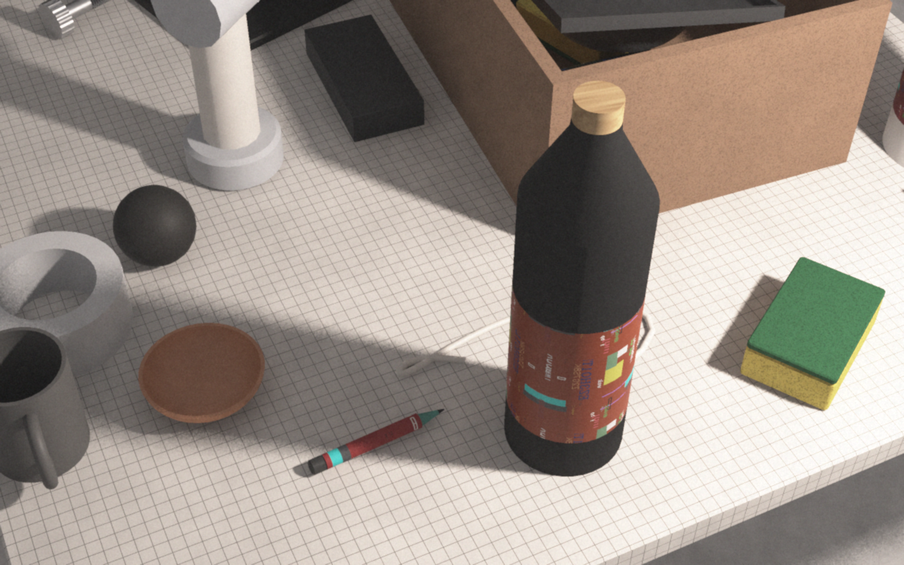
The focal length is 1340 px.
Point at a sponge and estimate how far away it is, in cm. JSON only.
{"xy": [812, 332], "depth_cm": 101.2}
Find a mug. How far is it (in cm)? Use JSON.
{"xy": [40, 413], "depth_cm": 91.2}
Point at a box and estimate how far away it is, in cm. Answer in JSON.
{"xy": [364, 78], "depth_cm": 123.6}
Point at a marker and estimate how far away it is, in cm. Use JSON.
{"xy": [370, 441], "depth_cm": 97.2}
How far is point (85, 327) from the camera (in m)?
0.999
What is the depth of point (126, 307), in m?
1.045
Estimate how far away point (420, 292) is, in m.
1.090
